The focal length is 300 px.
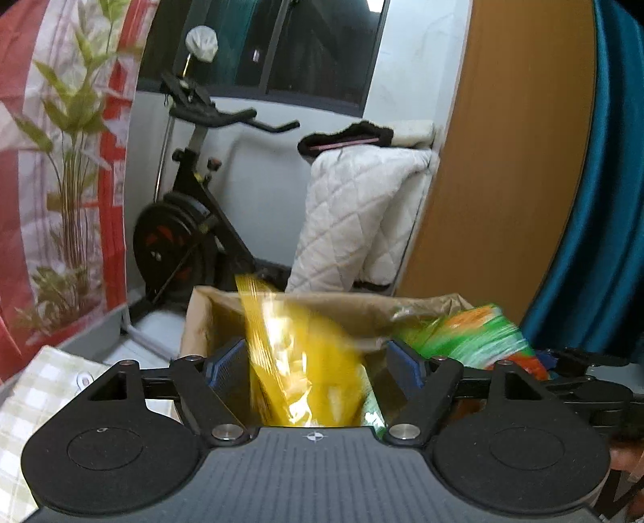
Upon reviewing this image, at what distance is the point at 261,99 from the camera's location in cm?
122.2

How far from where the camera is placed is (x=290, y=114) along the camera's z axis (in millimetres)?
1140

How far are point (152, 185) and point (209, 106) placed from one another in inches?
22.55

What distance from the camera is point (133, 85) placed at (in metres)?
0.66

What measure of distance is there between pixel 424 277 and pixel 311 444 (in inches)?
23.56

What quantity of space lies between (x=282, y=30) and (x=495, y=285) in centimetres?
145.4

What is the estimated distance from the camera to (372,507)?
1.53 inches

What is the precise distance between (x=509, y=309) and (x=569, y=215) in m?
0.25

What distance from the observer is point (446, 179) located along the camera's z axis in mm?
532

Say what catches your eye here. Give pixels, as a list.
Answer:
- cardboard box (201,318)
- checked tablecloth (36,386)
- yellow bag (298,362)

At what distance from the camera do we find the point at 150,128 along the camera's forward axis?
45.39 inches

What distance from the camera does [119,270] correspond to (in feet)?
2.87

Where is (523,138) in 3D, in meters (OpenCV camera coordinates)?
(0.381, -0.263, 0.451)

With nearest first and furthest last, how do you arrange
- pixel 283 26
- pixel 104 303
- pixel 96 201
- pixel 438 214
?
pixel 438 214 < pixel 96 201 < pixel 104 303 < pixel 283 26

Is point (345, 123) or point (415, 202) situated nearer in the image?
point (415, 202)

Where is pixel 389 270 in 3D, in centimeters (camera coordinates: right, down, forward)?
(16.0, -0.7, 77.2)

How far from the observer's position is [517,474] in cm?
4.0

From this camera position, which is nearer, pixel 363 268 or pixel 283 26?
pixel 363 268
